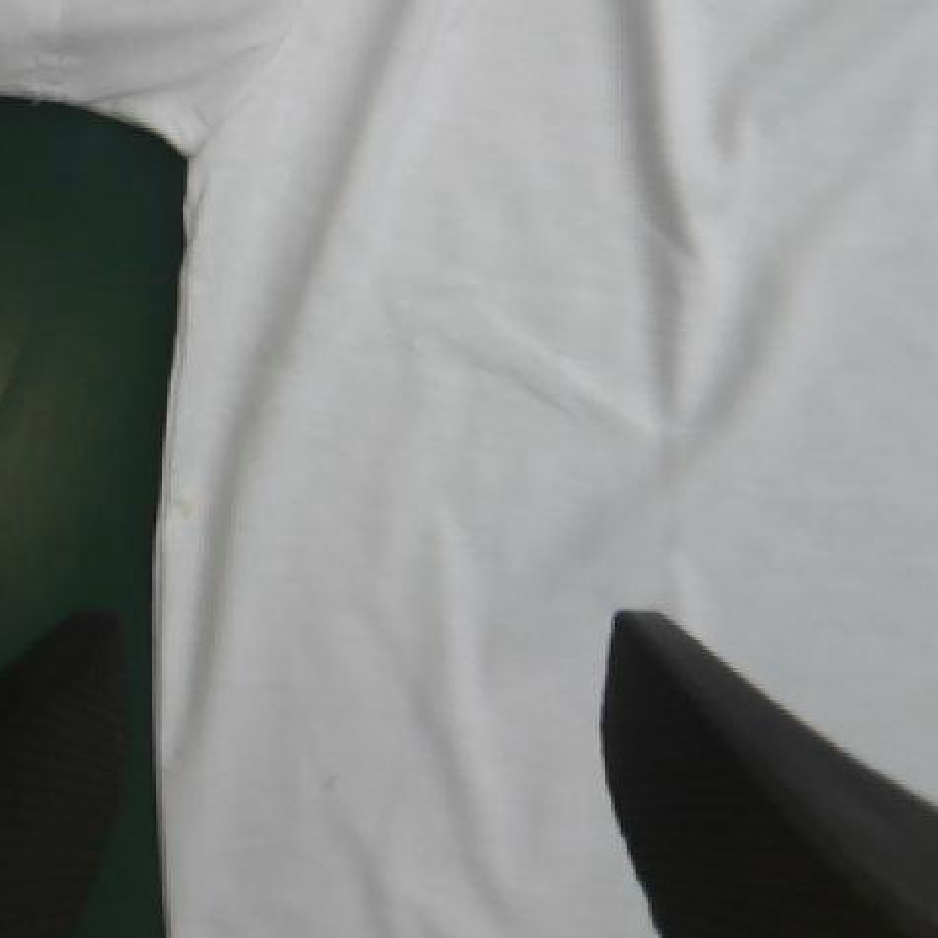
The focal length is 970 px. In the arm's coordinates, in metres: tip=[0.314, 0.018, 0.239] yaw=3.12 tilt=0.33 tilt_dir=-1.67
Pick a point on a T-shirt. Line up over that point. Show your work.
T-shirt: at (592, 306)
Where the gripper would land: (352, 515)
Gap right in the picture: about 0.071 m
Gap up in the picture: about 0.059 m
Picture right, in the arm's axes = (cos(yaw), sin(yaw)) = (cos(3.12), sin(3.12)) = (-1.000, 0.022)
Picture up, in the arm's axes = (-sin(yaw), cos(yaw)) = (-0.022, -1.000)
Move = gap right * picture right + gap up * picture up = 0.071 * (-1.000, 0.022) + 0.059 * (-0.022, -1.000) = (-0.072, -0.057) m
New position = tip + move = (0.314, 0.018) + (-0.072, -0.057) = (0.242, -0.039) m
Distance to move = sqrt((-0.072)^2 + (-0.057)^2) = 0.092 m
Already lined up (within 0.02 m)? 0.092 >= 0.02, so no
